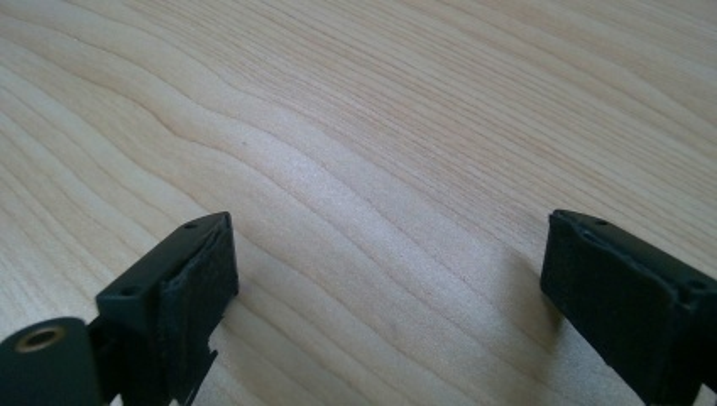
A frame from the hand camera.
So how far away from us is point (318,21) in this picture?
=> Looks like 155 millimetres.
point (519,364) or point (560,141) nearer to camera
=> Point (519,364) is in front.
From the camera's point of view, is point (394,142) or point (290,288) farther away?
=> I think point (394,142).
Point (450,330) is how far from the camera?
=> Close to 96 millimetres.
What's the depth to point (633,313)?
=> Looks like 63 millimetres.
Between point (394,142) and point (450,330), how far is it?
=> ~62 millimetres
